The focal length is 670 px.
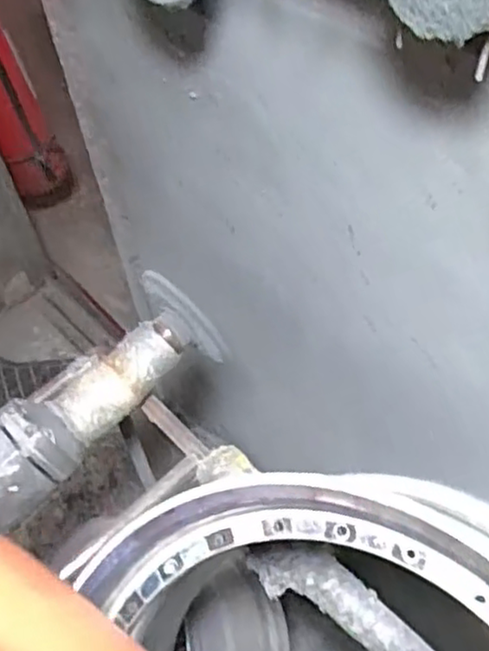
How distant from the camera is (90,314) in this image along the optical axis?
171.3 centimetres

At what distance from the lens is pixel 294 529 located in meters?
0.47

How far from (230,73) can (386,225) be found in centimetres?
20.7

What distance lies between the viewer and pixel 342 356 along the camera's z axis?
0.82 meters

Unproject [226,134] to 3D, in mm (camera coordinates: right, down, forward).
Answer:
(-20, -204, 709)

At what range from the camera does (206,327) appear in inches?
28.98

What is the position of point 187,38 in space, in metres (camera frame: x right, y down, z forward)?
(-0.057, -0.285, 0.656)

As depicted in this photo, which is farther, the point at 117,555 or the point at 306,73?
the point at 306,73

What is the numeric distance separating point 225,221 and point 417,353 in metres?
0.28

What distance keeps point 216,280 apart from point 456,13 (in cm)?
58.6

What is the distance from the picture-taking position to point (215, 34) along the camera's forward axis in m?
0.61

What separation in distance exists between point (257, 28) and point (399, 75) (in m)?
0.14

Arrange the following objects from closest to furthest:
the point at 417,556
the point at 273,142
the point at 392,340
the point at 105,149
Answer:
the point at 417,556 → the point at 273,142 → the point at 392,340 → the point at 105,149

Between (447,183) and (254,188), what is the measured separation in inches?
10.19

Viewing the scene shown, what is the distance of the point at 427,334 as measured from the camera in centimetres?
69.8

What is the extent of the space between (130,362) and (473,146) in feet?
1.32

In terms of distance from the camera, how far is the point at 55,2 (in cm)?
74.6

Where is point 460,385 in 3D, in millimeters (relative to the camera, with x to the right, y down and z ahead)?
(224, 61, 708)

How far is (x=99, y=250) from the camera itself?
1840 mm

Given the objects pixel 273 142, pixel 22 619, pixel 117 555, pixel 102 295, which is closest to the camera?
pixel 22 619

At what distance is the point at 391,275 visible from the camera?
2.213 feet

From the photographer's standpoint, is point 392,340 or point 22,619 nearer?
point 22,619

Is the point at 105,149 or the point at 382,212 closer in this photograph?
the point at 382,212
